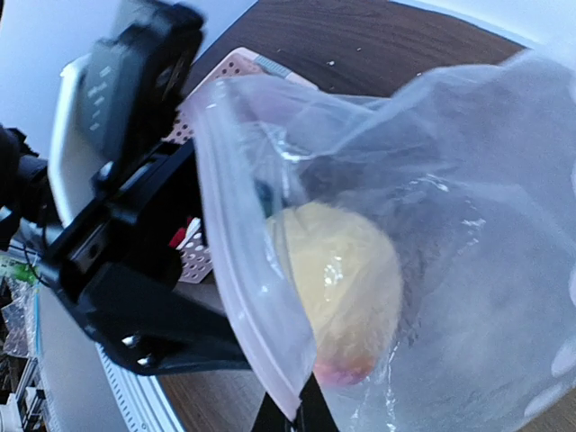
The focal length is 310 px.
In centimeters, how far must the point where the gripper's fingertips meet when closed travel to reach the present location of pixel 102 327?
7.3

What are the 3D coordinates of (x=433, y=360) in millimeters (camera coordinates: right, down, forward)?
(121, 126, 224)

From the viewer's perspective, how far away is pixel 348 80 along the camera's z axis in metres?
0.40

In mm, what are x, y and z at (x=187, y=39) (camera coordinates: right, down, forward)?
(-33, -55, 82)

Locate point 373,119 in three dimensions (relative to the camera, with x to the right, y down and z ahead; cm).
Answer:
(9.4, -10.9, 33.2)

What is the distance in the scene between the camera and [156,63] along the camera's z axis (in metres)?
0.07

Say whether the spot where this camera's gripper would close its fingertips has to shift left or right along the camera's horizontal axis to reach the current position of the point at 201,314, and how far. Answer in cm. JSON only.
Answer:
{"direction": "left", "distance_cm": 3.4}

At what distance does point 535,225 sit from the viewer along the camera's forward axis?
225 millimetres

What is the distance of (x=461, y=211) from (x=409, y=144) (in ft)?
0.32

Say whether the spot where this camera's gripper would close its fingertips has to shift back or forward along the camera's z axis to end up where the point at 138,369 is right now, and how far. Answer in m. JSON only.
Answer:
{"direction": "forward", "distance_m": 0.019}

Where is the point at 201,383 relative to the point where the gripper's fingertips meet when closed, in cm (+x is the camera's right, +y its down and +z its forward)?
(-12.0, 16.5, 25.0)

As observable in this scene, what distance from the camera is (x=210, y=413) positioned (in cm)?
32.2

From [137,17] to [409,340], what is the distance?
0.925 feet

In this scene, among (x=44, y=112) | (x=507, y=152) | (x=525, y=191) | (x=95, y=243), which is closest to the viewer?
(x=95, y=243)

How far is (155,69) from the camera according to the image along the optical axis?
0.07 meters

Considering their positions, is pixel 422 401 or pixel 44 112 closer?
pixel 422 401

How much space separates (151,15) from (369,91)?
354 millimetres

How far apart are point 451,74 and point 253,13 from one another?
0.49m

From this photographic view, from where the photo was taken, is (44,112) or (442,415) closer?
(442,415)

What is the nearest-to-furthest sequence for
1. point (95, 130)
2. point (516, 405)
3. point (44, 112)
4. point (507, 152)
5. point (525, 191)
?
point (95, 130), point (516, 405), point (525, 191), point (507, 152), point (44, 112)

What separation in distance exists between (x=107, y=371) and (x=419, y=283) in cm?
53.1

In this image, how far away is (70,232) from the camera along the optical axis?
9.8 cm

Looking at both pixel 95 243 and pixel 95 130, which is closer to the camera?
pixel 95 130

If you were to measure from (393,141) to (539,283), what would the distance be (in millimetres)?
213

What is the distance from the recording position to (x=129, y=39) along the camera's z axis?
0.205ft

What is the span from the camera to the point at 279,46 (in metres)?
0.50

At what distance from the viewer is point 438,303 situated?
0.802 ft
